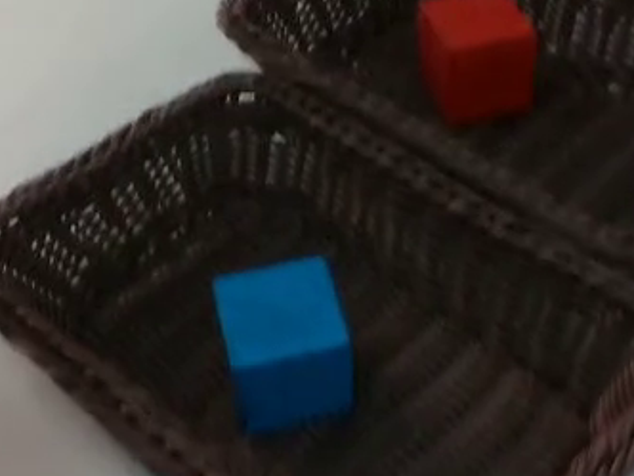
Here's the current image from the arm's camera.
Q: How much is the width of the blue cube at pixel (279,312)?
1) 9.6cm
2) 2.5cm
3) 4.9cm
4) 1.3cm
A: 3
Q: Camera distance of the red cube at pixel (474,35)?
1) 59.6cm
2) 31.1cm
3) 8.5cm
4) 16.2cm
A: 1
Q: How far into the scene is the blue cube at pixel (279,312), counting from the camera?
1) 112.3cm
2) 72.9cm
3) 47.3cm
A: 3
